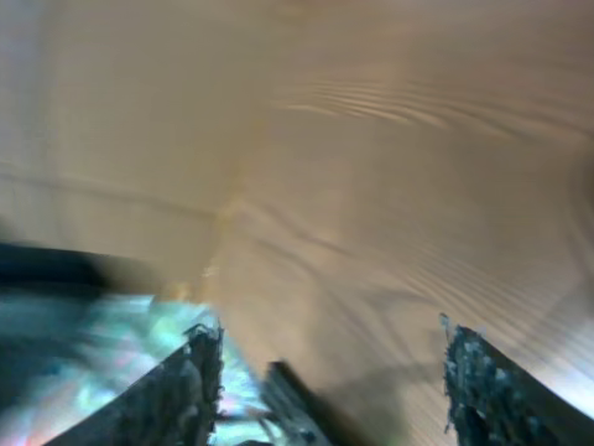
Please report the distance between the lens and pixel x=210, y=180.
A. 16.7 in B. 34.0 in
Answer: B. 34.0 in
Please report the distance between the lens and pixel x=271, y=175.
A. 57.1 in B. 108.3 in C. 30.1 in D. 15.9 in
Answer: C. 30.1 in
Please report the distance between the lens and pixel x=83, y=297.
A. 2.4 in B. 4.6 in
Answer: B. 4.6 in
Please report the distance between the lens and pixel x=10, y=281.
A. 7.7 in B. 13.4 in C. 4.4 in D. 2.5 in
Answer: C. 4.4 in
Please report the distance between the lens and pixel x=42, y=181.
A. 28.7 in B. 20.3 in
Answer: A. 28.7 in
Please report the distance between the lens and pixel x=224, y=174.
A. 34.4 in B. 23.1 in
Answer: A. 34.4 in
